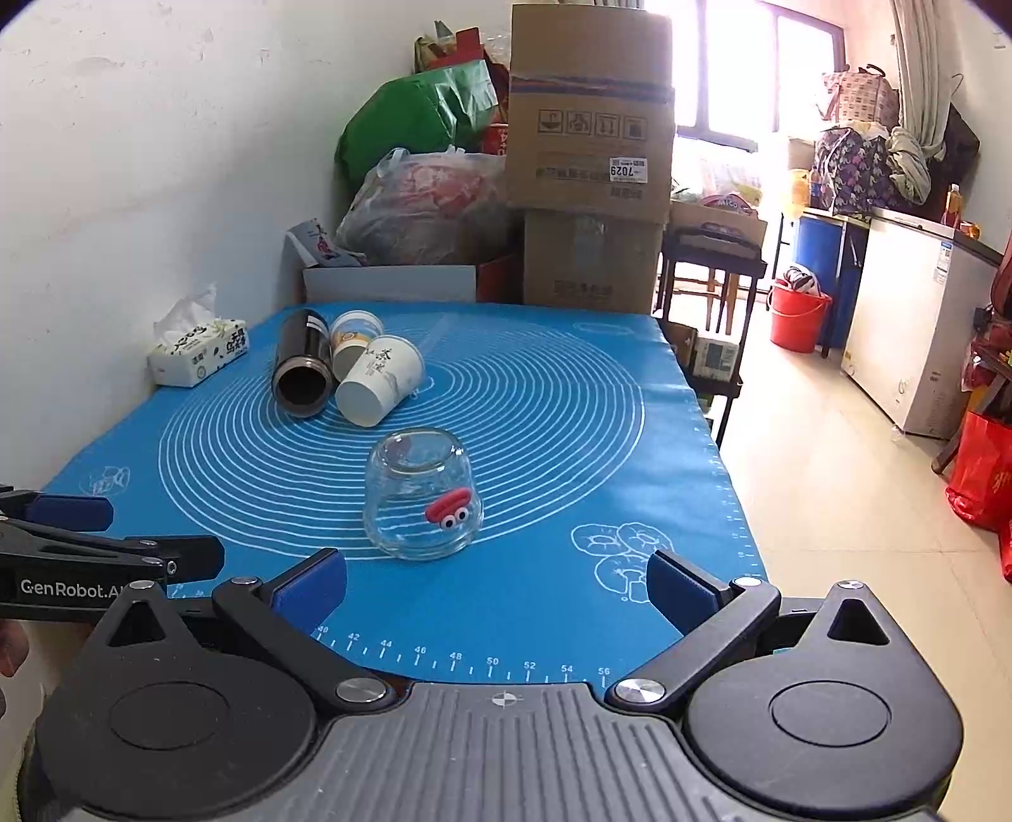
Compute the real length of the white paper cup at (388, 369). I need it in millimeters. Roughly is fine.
97
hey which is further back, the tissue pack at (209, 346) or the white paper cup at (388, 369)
tissue pack
